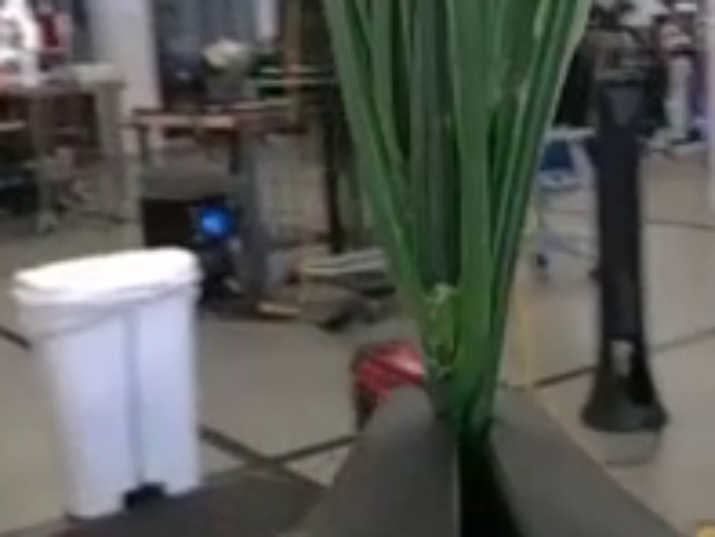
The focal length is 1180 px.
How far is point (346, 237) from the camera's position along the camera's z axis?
5.342 meters

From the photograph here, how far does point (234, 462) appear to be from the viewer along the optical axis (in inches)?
135.10

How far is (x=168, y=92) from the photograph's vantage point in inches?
202.59

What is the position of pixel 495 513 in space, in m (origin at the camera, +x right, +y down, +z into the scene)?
(0.010, 0.018, 0.084)

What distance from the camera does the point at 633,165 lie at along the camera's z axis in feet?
11.547

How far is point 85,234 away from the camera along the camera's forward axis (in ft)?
17.087

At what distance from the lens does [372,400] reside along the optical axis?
119.18 inches

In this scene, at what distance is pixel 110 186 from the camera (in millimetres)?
5184

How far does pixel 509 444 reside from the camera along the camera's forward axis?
0.092 meters

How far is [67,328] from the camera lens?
2.994 meters

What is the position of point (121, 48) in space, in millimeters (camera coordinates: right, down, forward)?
(-1040, -968, 5103)

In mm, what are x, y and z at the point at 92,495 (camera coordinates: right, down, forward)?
(-708, 604, 3113)
